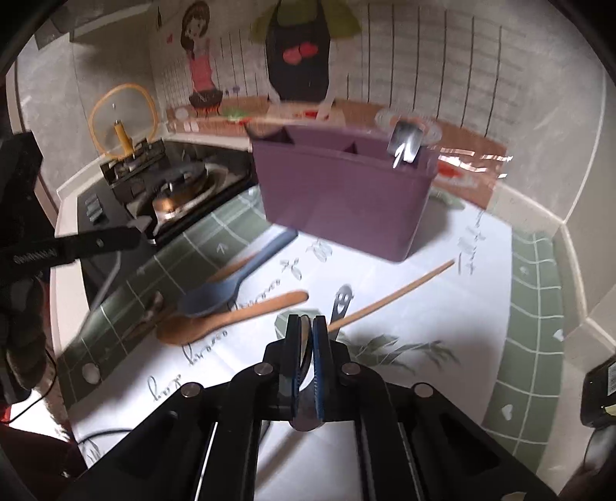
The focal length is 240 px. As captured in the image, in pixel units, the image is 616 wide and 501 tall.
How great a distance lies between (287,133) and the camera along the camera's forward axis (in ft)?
0.876

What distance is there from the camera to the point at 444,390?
0.484ft

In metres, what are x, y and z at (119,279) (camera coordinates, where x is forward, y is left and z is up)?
(0.240, 0.247, -0.024)

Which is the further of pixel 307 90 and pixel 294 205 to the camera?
pixel 307 90

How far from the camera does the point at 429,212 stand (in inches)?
11.76

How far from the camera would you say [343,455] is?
0.123 m

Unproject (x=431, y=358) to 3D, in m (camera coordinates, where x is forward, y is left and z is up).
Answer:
(0.168, -0.105, -0.082)

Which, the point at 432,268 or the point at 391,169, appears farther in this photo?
the point at 432,268

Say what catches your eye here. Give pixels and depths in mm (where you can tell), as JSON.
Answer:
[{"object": "purple utensil holder", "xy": [343, 192], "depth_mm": 211}, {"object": "metal spoon", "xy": [306, 412]}, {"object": "wooden chopstick", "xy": [402, 293], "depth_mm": 215}, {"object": "blue spoon", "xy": [227, 286], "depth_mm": 231}, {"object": "smiley-handled metal utensil", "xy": [341, 304], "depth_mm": 213}, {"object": "wooden spoon", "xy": [227, 317], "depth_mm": 205}]

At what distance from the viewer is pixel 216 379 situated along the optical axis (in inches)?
6.58

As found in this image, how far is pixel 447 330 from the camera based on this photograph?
7.22 inches

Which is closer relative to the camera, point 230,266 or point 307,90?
point 230,266

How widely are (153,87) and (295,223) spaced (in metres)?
1.093

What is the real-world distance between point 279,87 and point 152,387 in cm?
55.6

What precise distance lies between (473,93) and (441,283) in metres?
0.279

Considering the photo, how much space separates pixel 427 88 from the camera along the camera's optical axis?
25.0 cm

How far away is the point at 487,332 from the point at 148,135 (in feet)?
4.167

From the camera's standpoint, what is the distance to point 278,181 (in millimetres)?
243
